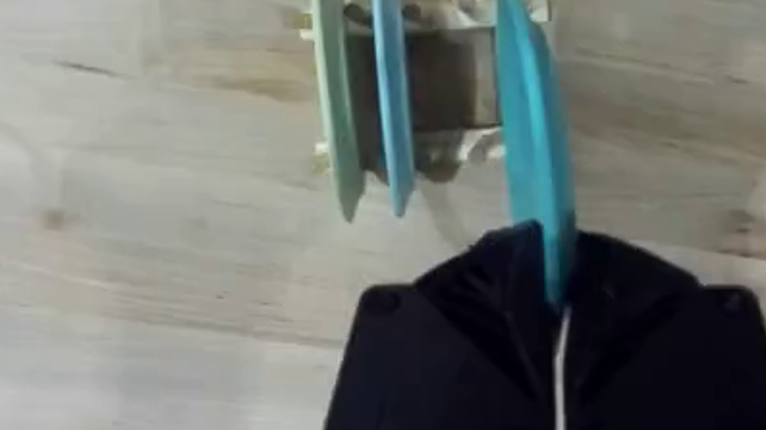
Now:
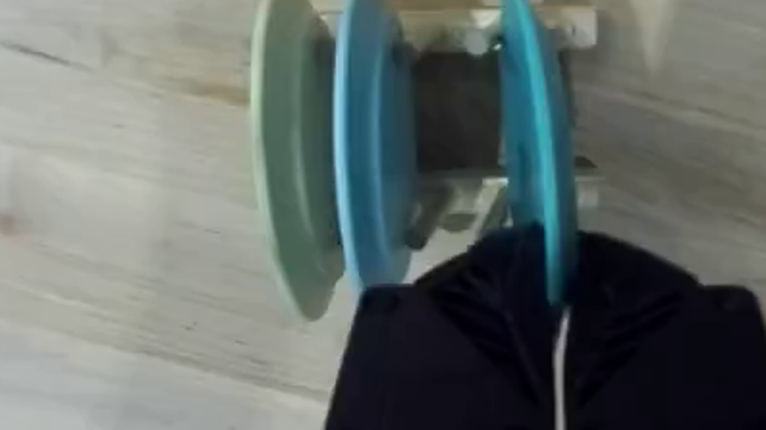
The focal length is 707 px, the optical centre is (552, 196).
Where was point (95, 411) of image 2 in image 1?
[135, 388]
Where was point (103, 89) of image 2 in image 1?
[143, 92]
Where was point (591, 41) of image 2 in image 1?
[545, 17]
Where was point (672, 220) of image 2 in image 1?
[618, 152]
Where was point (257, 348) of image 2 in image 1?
[282, 307]
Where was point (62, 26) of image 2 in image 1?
[109, 43]
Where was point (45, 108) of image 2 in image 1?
[93, 114]
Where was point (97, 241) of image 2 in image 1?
[138, 227]
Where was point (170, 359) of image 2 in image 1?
[204, 328]
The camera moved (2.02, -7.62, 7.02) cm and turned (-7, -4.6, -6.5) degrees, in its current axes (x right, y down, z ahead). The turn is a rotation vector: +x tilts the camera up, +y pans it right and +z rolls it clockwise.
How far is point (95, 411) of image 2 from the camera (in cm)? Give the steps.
Match in image 1: (135, 388)
Lens distortion: small
Without the rotation = (135, 388) rotated by (7, 4.6, 6.5) degrees = (203, 250)
Shift in y = 250 - 411 = -161 px
Pixels from centre = 250 - 196 = 54 px
Depth = (focal length · move down - pixels from centre · move ahead) / shift = (707 · (-7.62) - 54 · 7.02) / (-161) = (-5387.34 - 379.08) / (-161) = -5766.42 / (-161) = 35.8 cm
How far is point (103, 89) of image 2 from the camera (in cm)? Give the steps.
Match in image 1: (143, 92)
Lens distortion: small
Without the rotation = (143, 92) rotated by (7, 4.6, 6.5) degrees = (224, -34)
Shift in y = -34 - 89 = -123 px
Pixels from centre = -34 - 196 = -230 px
Depth = (focal length · move down - pixels from centre · move ahead) / shift = (707 · (-7.62) - (-230) · 7.02) / (-123) = (-5387.34 - (-1614.6)) / (-123) = -3772.74 / (-123) = 30.7 cm
